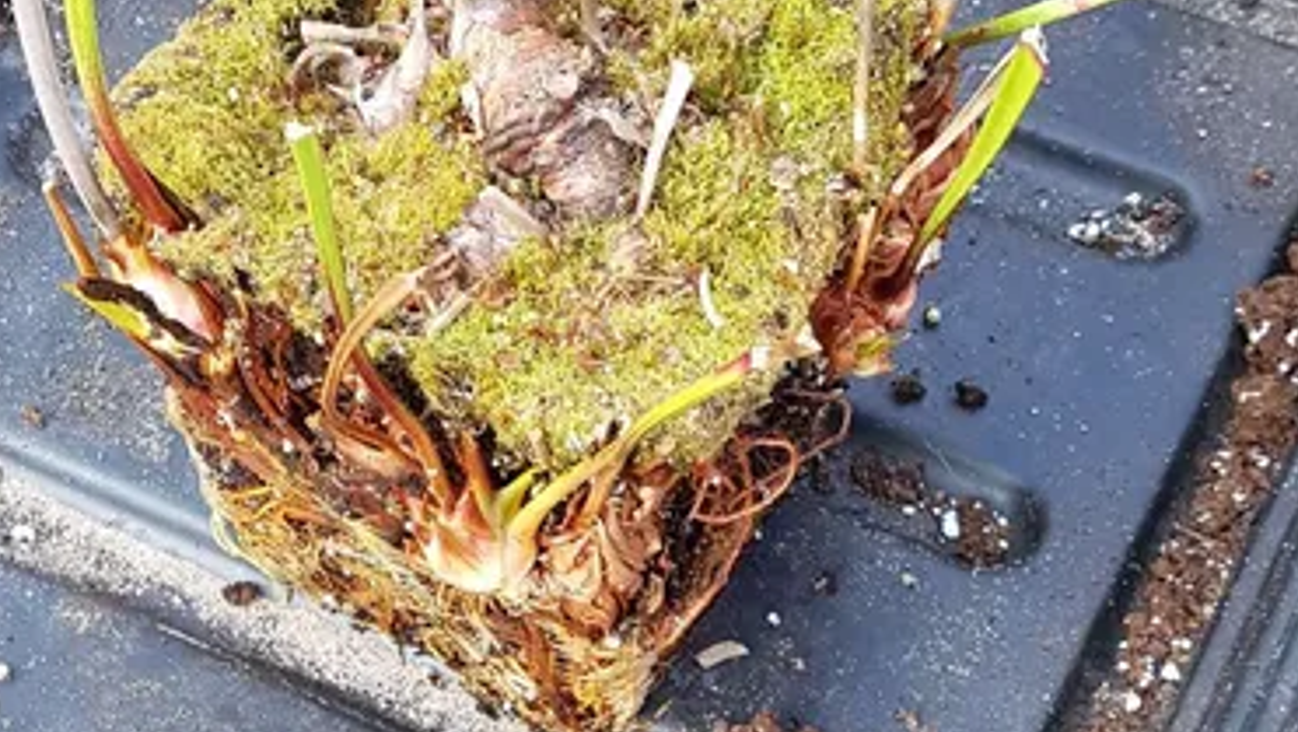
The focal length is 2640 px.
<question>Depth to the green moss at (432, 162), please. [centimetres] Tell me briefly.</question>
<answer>About 57.9 cm.</answer>
